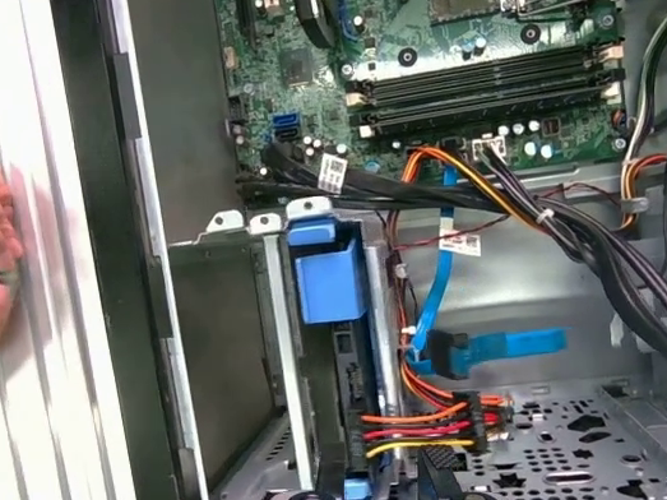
How much distance separates the camera from the disk at (327, 281)? Give it in cm. Answer in a sentence.
The z-distance from the camera to the disk at (327, 281) is 19.3 cm.

What distance is there between the disk at (327, 281) and pixel (394, 447)? Give it in cm. Answer in a sentence.
Taking depth into account, the disk at (327, 281) and pixel (394, 447) are 6.9 cm apart.

In three-dimensional space, how far apart are pixel (659, 91) and pixel (356, 436)? Give it in cm. Tell me briefly.
Straight-line distance, pixel (659, 91) to pixel (356, 436): 27.2 cm.

what's the real distance pixel (77, 147) to pixel (35, 336)
Give it in cm. Answer in a sentence.
Measured in 3D, the distance from pixel (77, 147) to pixel (35, 336) is 27.6 cm.

